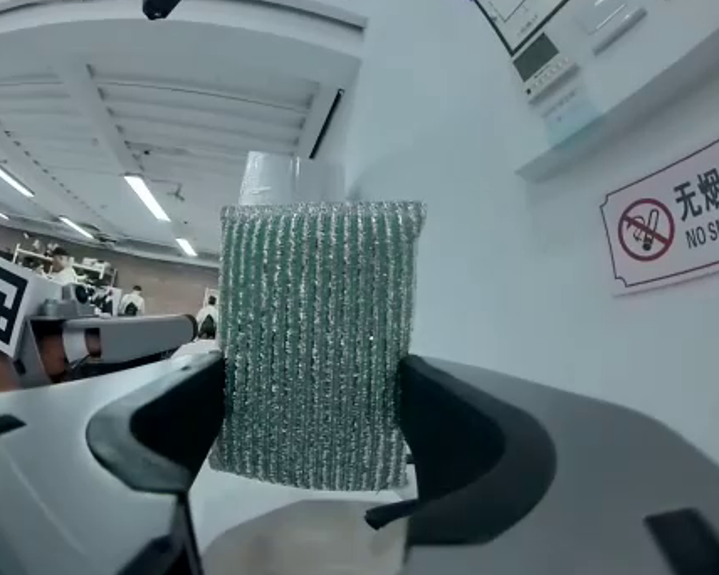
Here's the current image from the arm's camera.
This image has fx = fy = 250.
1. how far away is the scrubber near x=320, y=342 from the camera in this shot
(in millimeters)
92 millimeters or so.
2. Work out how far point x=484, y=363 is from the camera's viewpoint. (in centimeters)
I'd say 39.5 centimeters.
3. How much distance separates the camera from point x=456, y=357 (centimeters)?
About 45.0 centimeters.
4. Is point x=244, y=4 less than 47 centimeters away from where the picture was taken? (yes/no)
no
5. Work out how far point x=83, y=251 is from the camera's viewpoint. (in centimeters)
That's 359.0 centimeters.
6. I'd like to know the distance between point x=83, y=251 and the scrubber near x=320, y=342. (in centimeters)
approx 697.2 centimeters
